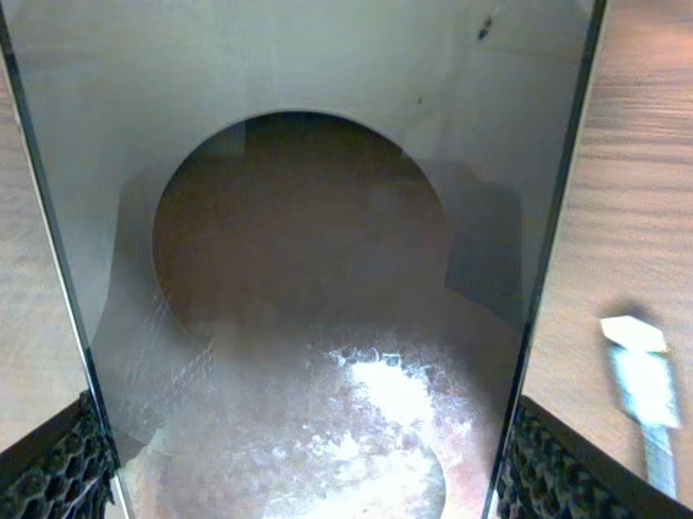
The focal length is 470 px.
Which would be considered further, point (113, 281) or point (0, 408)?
point (0, 408)

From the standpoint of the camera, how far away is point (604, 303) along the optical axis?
4.57 inches

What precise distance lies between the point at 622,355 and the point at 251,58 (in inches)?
4.55

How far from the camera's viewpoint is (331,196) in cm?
7.0

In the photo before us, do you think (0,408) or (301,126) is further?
(0,408)

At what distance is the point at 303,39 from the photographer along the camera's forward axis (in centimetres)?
6.1

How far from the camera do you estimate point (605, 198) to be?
0.339 ft

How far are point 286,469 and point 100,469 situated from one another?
0.038 meters

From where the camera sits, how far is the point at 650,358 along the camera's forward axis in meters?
0.126

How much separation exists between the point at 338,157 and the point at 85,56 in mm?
37

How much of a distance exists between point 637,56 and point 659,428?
0.104 metres

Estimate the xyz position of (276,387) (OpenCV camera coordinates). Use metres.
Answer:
(-0.013, 0.023, 0.083)

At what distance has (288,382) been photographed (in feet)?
0.271

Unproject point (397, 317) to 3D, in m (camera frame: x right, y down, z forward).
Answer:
(0.008, 0.010, 0.079)

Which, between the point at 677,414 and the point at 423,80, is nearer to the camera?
the point at 423,80

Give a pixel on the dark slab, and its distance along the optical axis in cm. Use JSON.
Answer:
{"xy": [306, 216], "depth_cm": 7.1}

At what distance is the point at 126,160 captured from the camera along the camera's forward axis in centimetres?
6.7

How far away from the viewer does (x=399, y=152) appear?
0.068m
